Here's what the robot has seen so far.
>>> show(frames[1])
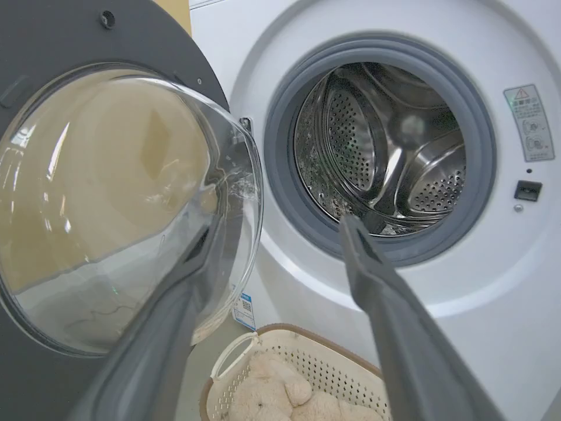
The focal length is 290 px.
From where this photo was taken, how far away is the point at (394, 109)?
Around 72.6 cm
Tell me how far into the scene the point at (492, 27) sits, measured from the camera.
Around 28.3 cm
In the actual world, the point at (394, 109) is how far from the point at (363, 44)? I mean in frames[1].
Around 41.0 cm
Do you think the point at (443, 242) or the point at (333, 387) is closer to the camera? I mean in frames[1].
The point at (443, 242)
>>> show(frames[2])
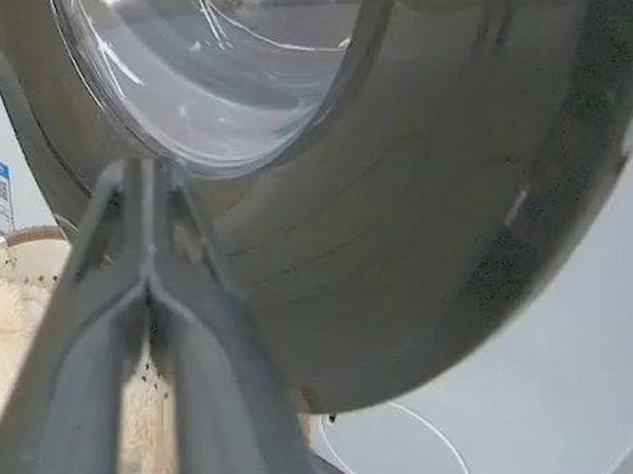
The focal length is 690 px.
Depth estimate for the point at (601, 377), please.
Around 45.7 cm
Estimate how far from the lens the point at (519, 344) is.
Around 47.1 cm
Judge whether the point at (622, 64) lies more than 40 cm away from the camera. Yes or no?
No
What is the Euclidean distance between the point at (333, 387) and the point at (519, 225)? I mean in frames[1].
Around 42.9 cm
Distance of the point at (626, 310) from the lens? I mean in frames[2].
Around 42.5 cm
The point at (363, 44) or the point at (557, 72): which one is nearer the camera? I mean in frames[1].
The point at (557, 72)
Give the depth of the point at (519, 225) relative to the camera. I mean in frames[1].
Around 33.4 cm
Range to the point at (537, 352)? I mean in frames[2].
Around 46.7 cm
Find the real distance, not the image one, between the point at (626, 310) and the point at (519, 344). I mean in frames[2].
Around 6.8 cm
